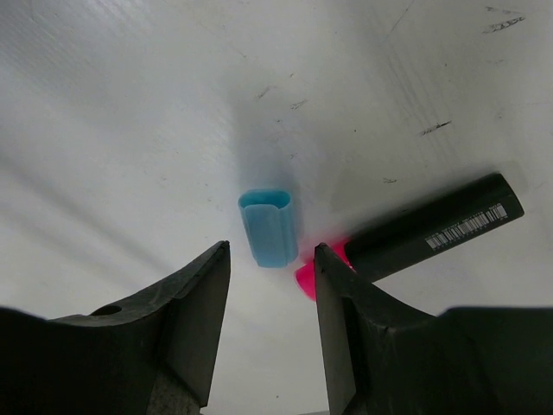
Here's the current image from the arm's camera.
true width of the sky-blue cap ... 2.1 cm
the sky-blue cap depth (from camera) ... 13.8 cm
